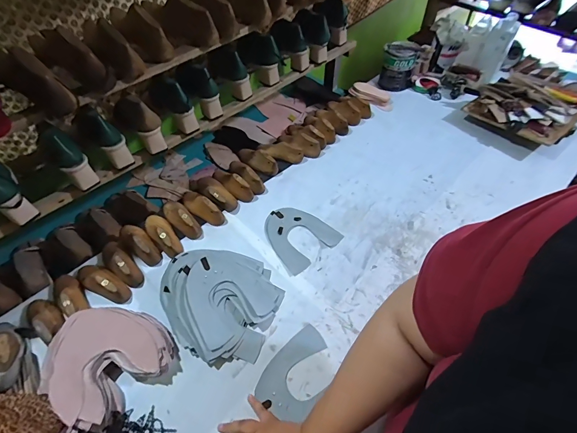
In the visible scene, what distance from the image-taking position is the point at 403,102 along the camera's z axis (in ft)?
3.71

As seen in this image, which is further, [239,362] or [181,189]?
[181,189]

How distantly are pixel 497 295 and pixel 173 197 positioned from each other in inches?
37.52

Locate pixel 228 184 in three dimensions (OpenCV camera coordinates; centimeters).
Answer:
(-15.9, -8.6, 84.8)

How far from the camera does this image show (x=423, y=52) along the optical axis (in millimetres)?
1120

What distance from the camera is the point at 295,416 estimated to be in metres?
0.54

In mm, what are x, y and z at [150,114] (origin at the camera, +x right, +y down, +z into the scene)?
(-326, -241, 753)

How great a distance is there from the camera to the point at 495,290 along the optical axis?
281 millimetres

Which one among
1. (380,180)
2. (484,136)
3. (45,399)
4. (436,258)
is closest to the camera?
(436,258)

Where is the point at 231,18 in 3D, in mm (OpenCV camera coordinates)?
(-131, -452, 729)

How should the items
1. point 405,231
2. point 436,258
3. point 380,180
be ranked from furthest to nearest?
point 380,180 > point 405,231 > point 436,258

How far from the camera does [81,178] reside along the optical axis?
27.93 inches

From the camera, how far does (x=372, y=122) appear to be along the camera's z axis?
3.427ft

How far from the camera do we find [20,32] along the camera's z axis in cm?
77.1

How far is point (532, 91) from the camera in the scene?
993 mm

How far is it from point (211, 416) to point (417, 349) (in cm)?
37.9

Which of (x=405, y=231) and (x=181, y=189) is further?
(x=181, y=189)

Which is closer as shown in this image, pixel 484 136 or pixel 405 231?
pixel 405 231

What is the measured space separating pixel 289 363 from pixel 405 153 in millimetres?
704

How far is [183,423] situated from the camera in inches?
21.47

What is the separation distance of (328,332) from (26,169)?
0.97 m

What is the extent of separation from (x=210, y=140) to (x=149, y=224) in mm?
543

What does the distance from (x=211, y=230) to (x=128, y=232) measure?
0.20 m
